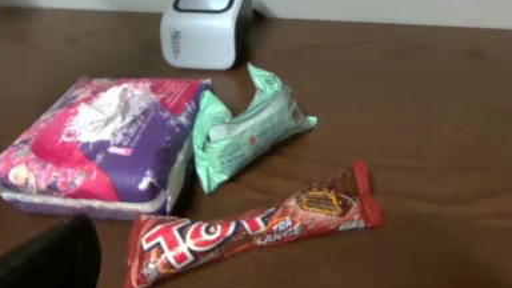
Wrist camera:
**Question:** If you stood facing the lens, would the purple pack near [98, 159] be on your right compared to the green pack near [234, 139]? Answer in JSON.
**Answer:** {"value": "yes"}

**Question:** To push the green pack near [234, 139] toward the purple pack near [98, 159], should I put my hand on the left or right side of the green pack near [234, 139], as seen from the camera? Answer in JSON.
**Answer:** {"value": "right"}

